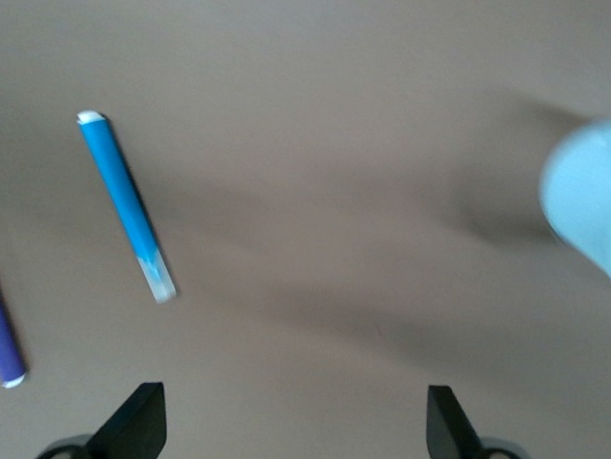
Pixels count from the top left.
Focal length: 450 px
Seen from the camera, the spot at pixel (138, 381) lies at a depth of 14.1in.
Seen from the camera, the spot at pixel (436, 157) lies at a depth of 10.7in.
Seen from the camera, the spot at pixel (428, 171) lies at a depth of 10.9in.
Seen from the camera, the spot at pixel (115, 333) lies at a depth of 13.6in.
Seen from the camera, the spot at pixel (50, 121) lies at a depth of 11.7in.
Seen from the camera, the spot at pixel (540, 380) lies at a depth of 12.4in.
